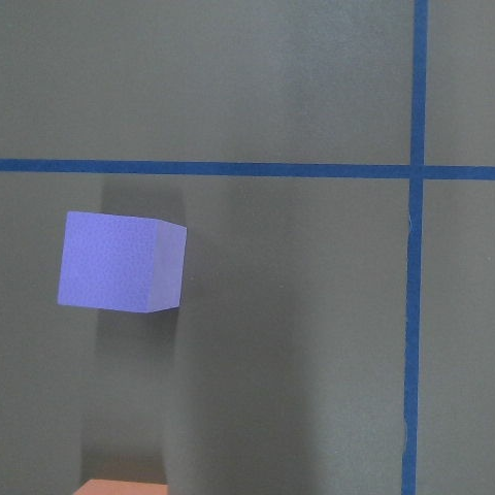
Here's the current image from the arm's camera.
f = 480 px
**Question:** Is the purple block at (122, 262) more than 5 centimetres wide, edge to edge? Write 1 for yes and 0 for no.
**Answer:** 1

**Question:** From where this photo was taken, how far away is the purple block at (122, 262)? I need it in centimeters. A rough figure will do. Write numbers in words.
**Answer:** Thirty centimetres.

